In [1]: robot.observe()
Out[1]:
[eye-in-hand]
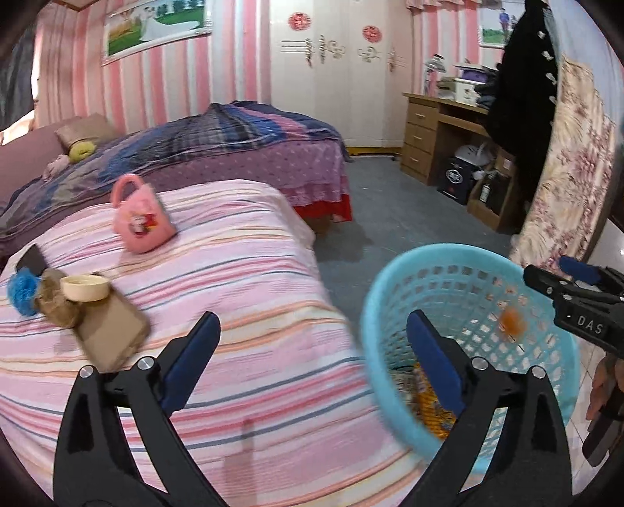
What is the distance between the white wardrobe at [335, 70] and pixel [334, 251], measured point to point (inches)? 73
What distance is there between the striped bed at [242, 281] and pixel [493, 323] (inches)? 13
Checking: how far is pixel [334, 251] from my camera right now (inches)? 42
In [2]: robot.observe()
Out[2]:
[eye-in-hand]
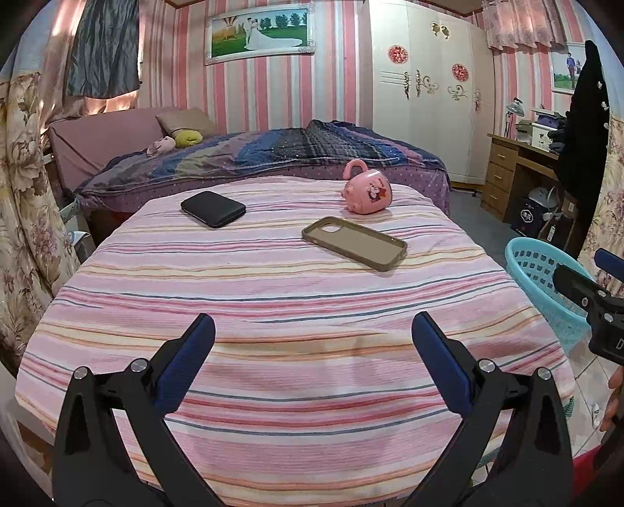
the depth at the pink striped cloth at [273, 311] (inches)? 9
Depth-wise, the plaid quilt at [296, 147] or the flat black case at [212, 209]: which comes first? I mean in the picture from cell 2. flat black case
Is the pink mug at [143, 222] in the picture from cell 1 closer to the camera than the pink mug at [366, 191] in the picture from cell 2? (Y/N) Y
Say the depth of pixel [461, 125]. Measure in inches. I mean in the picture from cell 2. 80
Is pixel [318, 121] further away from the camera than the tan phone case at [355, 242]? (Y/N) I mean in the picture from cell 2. Y
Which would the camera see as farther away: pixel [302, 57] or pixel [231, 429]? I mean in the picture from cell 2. pixel [302, 57]
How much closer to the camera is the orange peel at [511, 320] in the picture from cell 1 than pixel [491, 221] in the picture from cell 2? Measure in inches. 57
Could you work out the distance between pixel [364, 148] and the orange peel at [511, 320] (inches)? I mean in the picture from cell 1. 98
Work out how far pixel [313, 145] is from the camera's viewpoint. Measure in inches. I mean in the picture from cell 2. 42
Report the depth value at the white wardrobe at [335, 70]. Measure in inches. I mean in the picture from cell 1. 72
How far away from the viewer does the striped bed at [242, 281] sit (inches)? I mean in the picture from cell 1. 8
